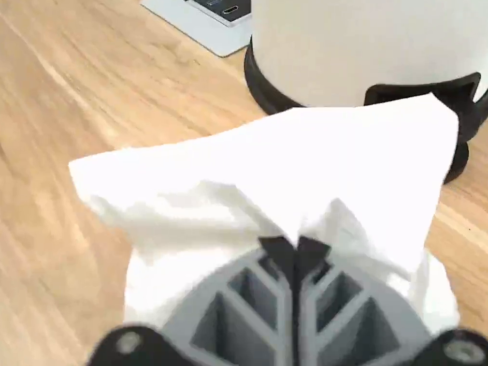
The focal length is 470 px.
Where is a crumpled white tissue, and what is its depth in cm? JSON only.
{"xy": [272, 184], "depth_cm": 11.4}
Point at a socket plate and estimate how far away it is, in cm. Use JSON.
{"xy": [209, 10], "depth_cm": 40.3}
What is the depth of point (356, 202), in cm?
11.5
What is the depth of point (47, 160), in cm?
27.3
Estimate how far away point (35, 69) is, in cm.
33.7
